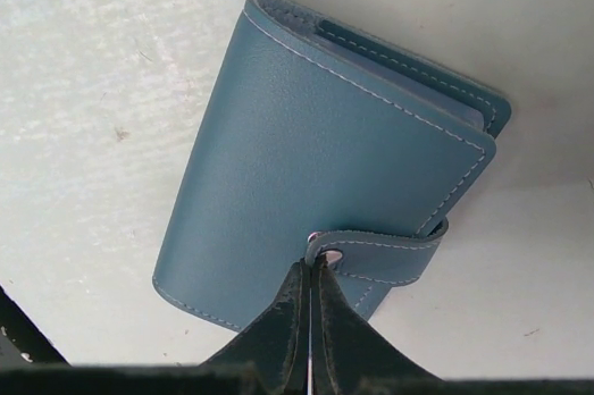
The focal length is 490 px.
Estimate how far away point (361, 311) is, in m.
0.166
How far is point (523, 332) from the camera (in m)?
0.195
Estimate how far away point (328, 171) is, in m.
0.133
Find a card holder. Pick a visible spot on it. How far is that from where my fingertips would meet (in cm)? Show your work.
Where the fingertips would meet: at (310, 272), depth ≈ 14.9 cm
Card holder: at (342, 151), depth ≈ 12.9 cm
Ahead = object depth − fingertip depth = 12.9 − 14.9 = -2.0 cm
Right of the fingertips ≈ 0.9 cm
Down from the fingertips ≈ -3.4 cm
Distance = √(ahead² + right² + down²) = √((-2.0)² + 0.9² + (-3.4)²) = 4.0 cm
